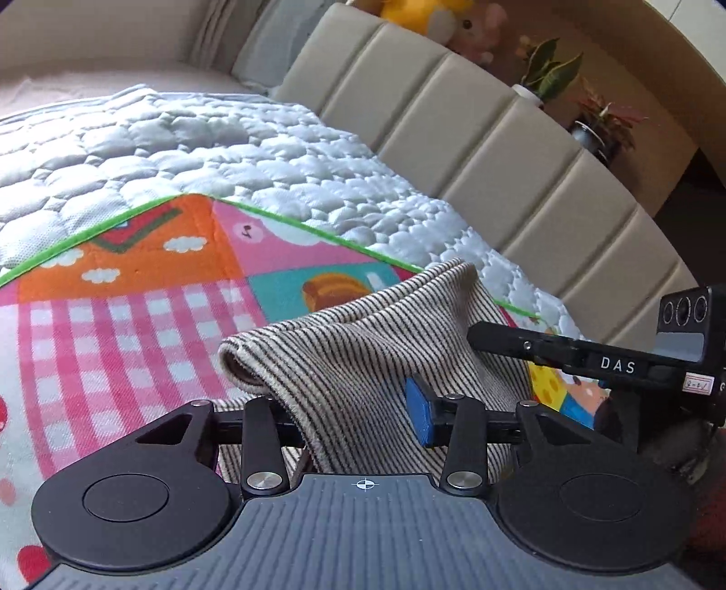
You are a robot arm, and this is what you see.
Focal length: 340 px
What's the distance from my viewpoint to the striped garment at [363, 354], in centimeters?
13.2 cm
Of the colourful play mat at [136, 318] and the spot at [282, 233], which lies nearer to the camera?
the colourful play mat at [136, 318]
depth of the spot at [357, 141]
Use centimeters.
74.6 cm
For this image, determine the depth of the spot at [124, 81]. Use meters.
0.702 m
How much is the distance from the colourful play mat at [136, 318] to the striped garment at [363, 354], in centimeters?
16.7 cm
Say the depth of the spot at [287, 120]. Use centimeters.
64.5 cm
